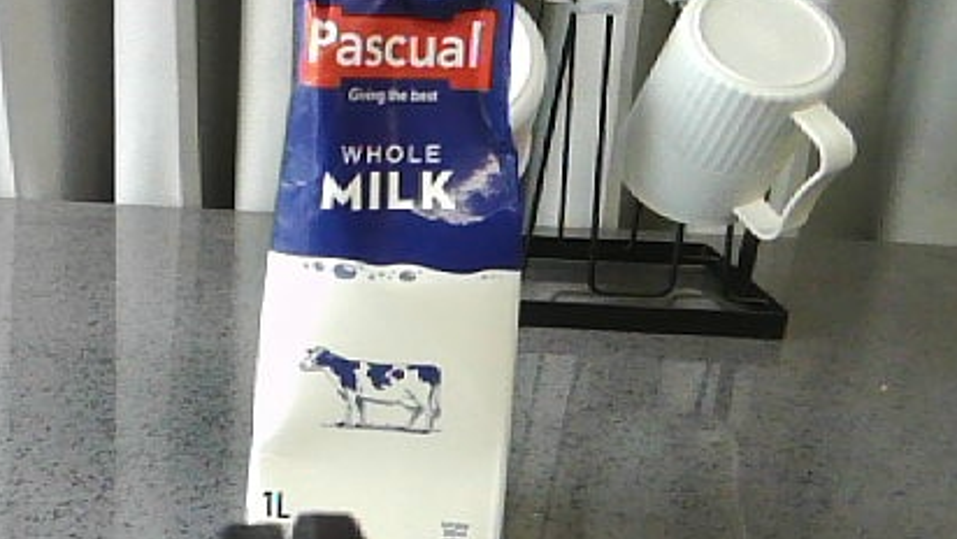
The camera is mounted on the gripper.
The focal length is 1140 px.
Side to side, the width of the cup at (x=746, y=68) is about 9.4 centimeters.
